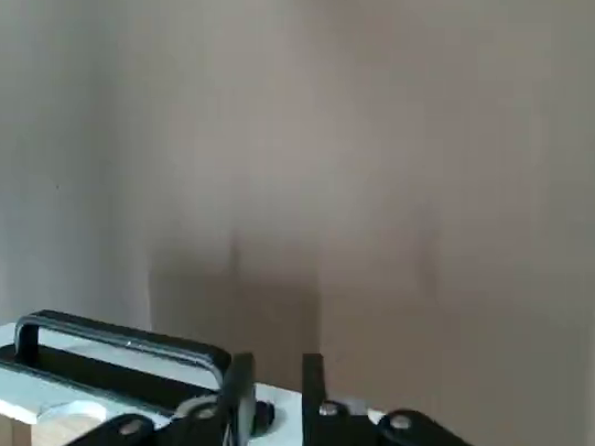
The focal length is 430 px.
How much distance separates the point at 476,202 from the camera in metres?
0.297

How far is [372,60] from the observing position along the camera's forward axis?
312 mm

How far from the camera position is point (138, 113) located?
0.405 m

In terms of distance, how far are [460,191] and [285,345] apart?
0.642ft

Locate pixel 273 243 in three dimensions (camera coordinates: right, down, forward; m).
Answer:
(-0.020, 0.018, 0.366)

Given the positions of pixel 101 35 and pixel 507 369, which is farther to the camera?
pixel 101 35

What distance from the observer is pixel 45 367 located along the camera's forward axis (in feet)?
0.859

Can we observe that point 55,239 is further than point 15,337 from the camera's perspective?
Yes

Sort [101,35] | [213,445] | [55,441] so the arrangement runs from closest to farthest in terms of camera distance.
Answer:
[213,445], [55,441], [101,35]

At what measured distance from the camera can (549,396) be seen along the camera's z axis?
29.5cm

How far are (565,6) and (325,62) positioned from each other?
0.159 metres

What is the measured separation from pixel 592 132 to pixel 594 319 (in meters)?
0.122

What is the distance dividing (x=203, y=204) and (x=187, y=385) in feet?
0.619

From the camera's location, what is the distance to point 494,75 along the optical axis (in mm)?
281

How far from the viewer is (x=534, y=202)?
0.282 m

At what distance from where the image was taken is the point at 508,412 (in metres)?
0.307

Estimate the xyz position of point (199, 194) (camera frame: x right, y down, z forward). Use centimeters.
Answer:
(-8.9, -2.6, 38.9)

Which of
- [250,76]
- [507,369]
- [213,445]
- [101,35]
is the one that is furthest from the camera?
[101,35]

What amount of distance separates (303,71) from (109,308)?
319 millimetres

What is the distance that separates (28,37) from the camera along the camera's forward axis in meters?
0.450

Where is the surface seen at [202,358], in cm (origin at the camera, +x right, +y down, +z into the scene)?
(-4.9, 7.0, 21.9)

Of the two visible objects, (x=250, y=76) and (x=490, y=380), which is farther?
(x=250, y=76)

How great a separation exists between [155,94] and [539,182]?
1.069ft
